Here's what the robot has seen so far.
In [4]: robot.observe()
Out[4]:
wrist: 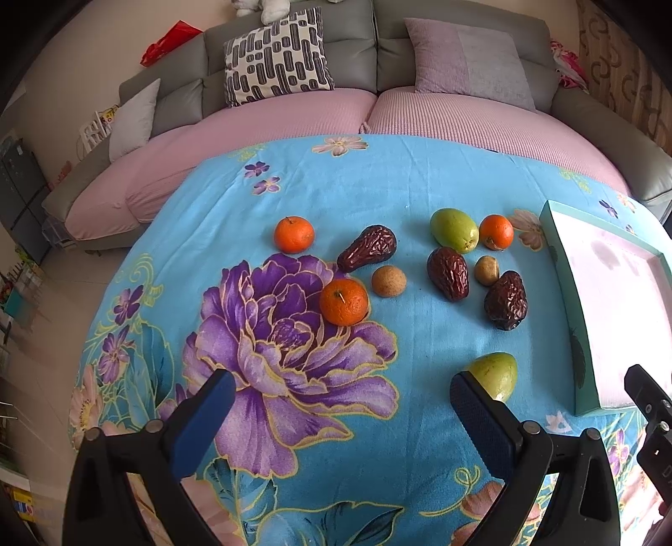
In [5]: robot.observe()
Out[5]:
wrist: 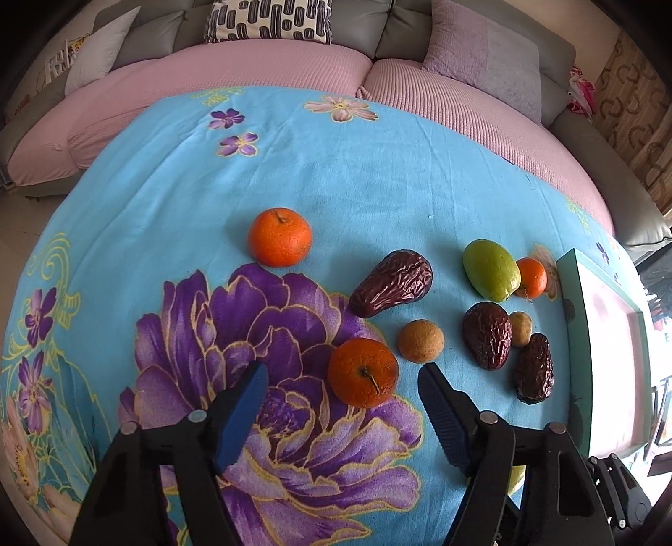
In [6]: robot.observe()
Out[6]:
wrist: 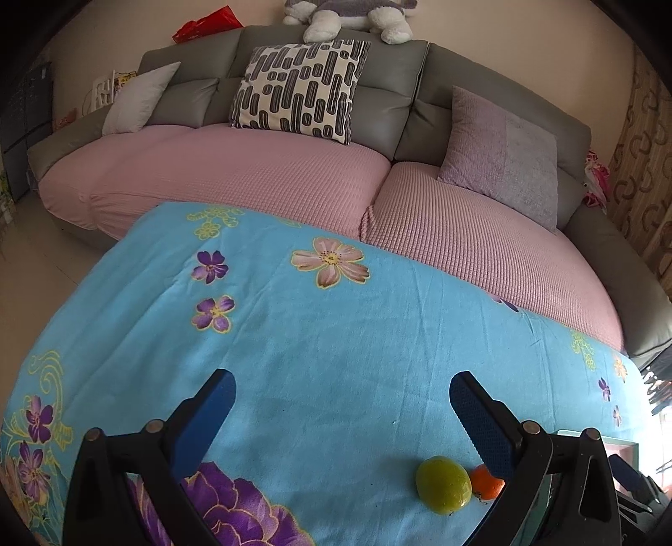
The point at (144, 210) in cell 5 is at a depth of 15.3 centimetres.
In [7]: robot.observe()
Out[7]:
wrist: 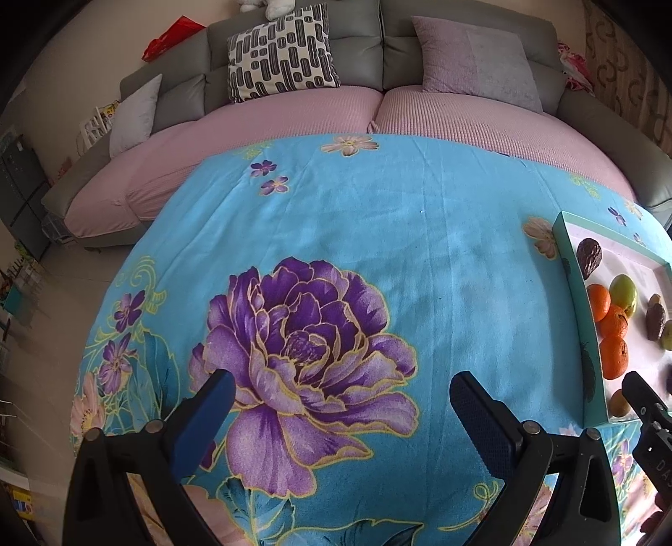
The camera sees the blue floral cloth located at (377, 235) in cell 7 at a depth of 24.7 centimetres.
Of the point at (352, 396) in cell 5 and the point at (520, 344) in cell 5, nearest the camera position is the point at (352, 396) in cell 5.
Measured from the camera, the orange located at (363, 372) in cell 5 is 11.8 centimetres away.
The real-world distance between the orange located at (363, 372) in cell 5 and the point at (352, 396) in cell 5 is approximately 1.4 centimetres.
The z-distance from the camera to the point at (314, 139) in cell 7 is 37.5 centimetres.
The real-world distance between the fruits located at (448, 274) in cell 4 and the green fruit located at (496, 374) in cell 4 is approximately 8.5 centimetres.
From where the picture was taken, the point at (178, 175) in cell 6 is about 42.1 centimetres away.
